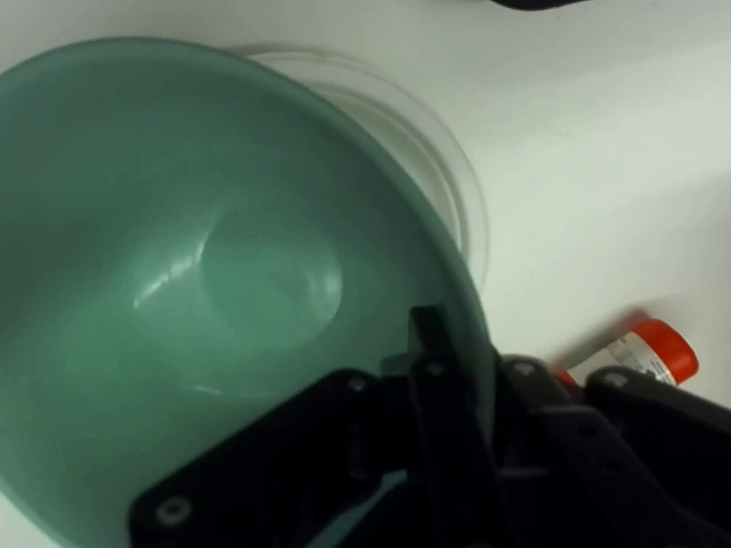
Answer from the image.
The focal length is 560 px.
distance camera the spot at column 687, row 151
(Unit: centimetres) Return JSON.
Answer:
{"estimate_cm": 27.1}
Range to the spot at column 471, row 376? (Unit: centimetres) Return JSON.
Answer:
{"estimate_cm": 13.5}
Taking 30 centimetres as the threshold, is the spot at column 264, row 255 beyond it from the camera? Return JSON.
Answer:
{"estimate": false}
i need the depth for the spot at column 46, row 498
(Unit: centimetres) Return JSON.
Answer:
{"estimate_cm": 17.2}
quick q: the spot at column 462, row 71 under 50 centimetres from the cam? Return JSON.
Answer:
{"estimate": true}
